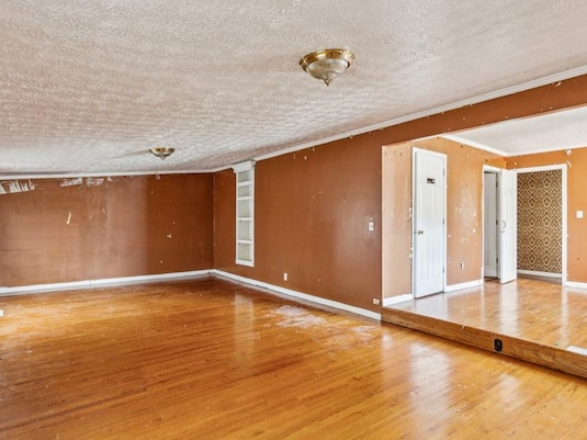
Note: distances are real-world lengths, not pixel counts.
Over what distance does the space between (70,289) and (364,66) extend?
6.65 metres

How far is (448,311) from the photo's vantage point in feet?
14.0

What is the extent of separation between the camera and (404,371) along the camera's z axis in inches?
119

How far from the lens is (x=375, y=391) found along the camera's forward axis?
268 cm

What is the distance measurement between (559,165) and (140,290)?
757cm

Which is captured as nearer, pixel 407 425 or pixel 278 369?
pixel 407 425

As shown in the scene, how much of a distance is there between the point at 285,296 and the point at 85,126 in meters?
3.65

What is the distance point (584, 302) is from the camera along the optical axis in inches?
188

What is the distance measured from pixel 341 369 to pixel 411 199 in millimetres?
2704

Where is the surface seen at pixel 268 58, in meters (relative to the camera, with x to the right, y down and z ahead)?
(-0.15, -1.00, 2.33)

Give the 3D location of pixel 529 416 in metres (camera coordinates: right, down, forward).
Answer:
(1.49, 1.24, 2.29)

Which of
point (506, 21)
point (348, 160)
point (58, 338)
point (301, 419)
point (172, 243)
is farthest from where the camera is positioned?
point (172, 243)

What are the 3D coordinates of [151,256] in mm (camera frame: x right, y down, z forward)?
(-2938, 756, 7905)

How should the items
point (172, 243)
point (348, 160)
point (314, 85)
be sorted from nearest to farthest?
1. point (314, 85)
2. point (348, 160)
3. point (172, 243)

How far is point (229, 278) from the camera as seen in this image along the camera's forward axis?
311 inches

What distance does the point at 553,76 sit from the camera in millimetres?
2740

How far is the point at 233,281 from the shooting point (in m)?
7.62

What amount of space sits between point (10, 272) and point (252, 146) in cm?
488

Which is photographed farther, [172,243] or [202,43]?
[172,243]

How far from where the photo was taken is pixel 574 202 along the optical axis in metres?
5.98

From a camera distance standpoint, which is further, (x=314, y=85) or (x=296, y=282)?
(x=296, y=282)

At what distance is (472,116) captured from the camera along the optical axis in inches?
133

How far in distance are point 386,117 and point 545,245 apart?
5292mm
